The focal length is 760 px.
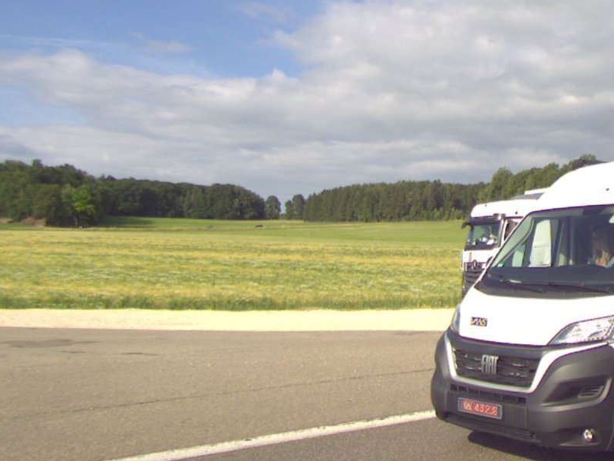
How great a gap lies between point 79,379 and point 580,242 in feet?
21.7

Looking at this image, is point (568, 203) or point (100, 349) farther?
point (100, 349)

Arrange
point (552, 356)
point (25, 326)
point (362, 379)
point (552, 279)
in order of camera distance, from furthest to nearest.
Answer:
point (25, 326), point (362, 379), point (552, 279), point (552, 356)

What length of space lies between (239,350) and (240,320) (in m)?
7.43

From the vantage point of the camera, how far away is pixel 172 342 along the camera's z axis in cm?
1483

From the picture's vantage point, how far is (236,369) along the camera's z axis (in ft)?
36.0

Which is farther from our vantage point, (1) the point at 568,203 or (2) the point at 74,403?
(2) the point at 74,403

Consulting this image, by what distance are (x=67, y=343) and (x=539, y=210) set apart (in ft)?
34.4

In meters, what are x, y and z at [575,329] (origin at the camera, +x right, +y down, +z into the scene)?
(1.92, 0.68, 5.22)

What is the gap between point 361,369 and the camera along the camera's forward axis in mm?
10510

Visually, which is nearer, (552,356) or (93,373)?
(552,356)

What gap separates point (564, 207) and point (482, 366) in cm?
180

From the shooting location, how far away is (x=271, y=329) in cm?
1725

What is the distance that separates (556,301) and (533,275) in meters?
0.60

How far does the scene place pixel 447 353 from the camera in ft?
19.8

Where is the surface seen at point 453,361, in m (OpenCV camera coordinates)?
(1.16, 1.00, 5.89)

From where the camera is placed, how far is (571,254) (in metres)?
7.41

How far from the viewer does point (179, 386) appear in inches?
377

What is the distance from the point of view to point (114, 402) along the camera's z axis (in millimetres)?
8547

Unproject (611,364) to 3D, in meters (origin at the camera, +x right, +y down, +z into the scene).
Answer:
(2.05, 0.87, 4.87)

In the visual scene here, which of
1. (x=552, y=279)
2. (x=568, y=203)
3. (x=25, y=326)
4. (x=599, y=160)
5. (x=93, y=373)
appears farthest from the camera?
(x=25, y=326)

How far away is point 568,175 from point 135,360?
300 inches

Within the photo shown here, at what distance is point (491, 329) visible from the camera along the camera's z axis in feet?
18.6
